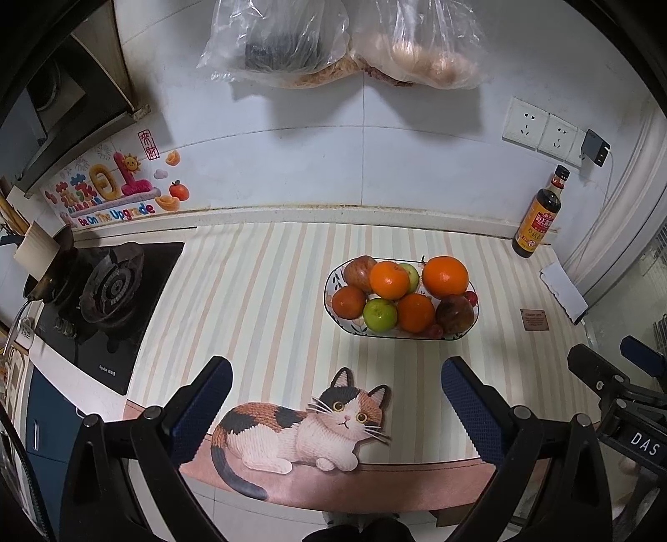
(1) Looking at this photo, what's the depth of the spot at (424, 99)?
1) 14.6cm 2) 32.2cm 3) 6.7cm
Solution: 2
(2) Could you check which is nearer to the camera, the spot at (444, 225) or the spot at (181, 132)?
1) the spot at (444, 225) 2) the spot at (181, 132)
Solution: 2
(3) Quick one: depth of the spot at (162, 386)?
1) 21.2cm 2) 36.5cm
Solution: 2
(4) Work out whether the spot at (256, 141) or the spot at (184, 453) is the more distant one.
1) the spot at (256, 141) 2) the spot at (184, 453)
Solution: 1
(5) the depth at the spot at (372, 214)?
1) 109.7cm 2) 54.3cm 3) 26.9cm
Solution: 2
